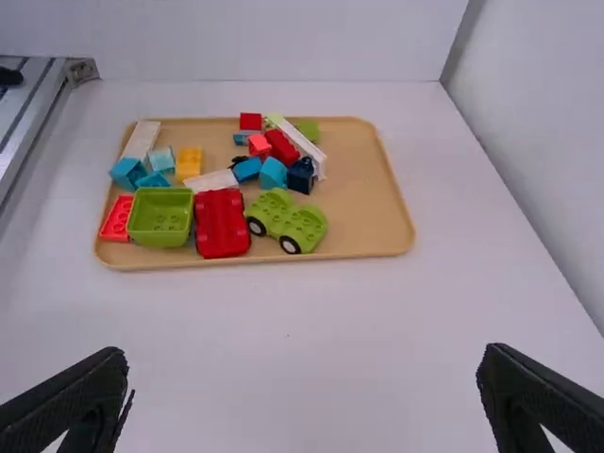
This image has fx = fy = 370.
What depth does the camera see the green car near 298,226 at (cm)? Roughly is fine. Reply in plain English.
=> Looks like 44 centimeters.
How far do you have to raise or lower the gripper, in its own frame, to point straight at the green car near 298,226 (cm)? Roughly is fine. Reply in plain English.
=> It's 11 centimeters down.
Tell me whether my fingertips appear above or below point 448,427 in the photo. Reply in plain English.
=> The fingertips appear above point 448,427 in the photo.
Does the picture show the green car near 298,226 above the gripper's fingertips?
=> Yes.
